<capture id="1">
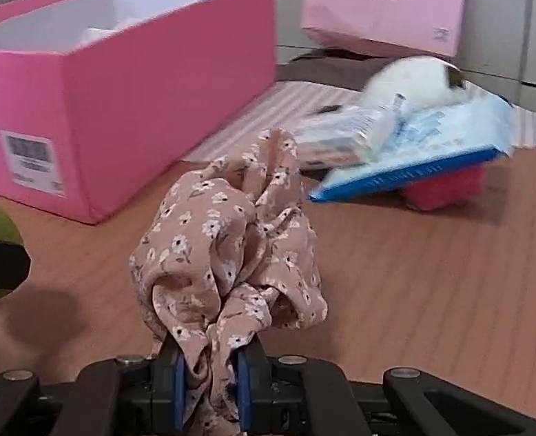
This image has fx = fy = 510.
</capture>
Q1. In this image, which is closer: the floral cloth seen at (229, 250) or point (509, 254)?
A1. The floral cloth seen at (229, 250).

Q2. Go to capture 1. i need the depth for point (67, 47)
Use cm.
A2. About 48.8cm.

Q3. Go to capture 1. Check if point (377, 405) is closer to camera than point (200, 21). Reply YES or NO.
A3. YES.

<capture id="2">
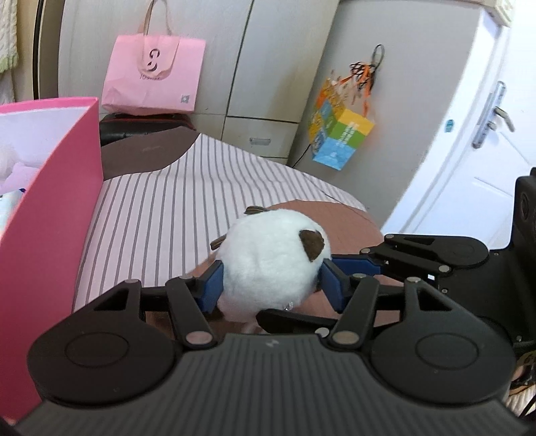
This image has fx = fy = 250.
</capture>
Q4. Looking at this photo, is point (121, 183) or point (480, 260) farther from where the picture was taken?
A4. Point (121, 183).

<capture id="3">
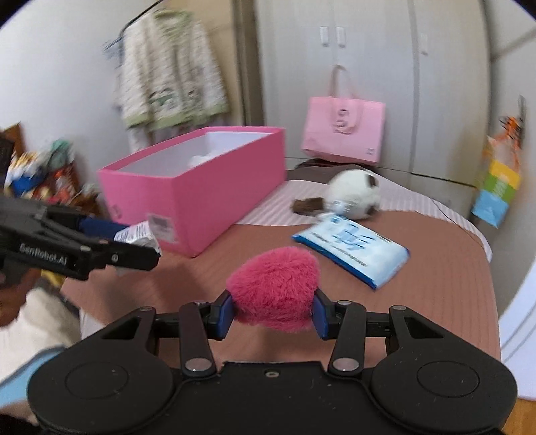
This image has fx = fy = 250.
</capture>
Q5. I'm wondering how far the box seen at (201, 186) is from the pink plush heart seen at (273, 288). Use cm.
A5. About 20.1cm.

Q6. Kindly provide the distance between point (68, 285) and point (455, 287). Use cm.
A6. About 53.1cm.

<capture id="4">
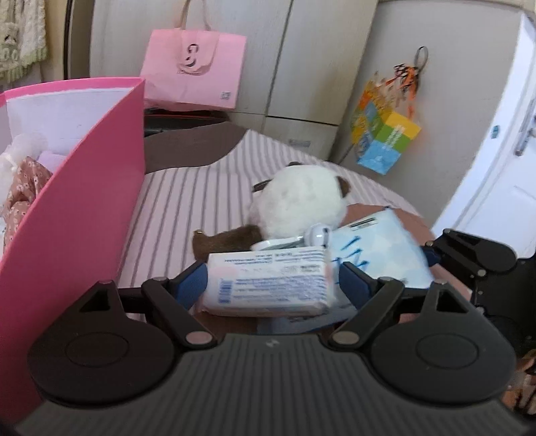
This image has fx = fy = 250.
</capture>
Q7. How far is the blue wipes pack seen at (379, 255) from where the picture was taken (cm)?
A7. About 16.3cm.

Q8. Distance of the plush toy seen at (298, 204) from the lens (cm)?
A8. About 18.2cm.

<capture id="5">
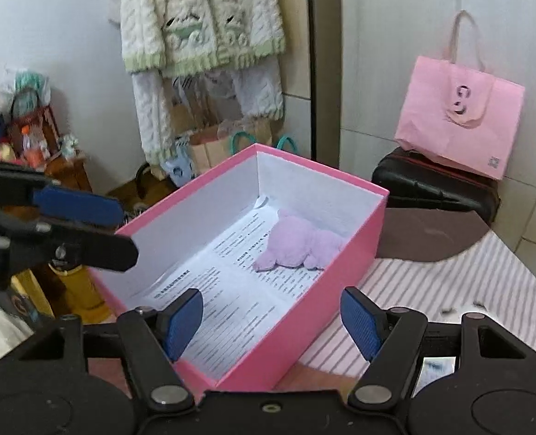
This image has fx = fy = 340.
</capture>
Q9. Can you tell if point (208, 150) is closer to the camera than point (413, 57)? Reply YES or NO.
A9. NO.

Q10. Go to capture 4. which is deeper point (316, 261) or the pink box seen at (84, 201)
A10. Point (316, 261).

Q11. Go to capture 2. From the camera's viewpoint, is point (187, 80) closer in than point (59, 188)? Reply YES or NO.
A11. NO.

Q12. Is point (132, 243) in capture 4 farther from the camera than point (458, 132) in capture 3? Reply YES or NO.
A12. NO.

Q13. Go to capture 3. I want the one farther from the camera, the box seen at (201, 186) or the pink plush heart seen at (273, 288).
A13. The box.

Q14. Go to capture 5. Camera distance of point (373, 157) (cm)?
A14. About 112.0cm.

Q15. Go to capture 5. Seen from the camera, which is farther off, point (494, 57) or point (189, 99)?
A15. Point (189, 99).

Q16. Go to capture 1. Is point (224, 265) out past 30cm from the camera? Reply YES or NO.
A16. NO.

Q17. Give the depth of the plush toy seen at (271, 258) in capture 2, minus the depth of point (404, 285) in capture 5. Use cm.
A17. -27.4cm.

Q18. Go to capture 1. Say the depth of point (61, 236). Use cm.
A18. About 29.4cm.

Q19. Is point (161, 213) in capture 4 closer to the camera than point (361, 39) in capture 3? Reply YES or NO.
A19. YES.

